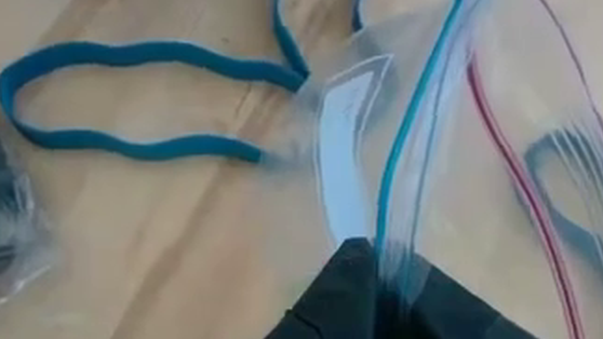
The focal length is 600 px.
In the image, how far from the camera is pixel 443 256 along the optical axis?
26.5cm

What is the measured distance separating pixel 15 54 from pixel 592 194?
0.922 ft

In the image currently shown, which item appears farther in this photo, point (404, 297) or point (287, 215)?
point (287, 215)

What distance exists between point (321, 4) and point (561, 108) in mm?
131

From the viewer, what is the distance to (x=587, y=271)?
10.49 inches

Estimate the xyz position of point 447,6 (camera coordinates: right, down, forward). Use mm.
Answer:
(75, -84, 309)

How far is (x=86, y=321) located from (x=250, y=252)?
0.237 ft

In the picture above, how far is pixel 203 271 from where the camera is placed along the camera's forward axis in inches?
10.07

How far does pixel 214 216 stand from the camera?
0.867ft

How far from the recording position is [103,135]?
0.27m

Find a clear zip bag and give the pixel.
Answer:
(497, 153)

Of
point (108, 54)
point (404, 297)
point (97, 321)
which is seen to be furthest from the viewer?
point (108, 54)

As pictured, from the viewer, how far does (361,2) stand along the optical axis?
1.020 feet

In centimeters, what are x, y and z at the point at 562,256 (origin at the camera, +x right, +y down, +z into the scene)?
(11.6, 3.8, 26.8)

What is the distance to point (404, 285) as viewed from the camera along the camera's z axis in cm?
8.2

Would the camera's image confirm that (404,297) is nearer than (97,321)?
Yes

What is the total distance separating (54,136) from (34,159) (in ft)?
0.04

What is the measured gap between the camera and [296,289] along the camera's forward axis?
255 mm
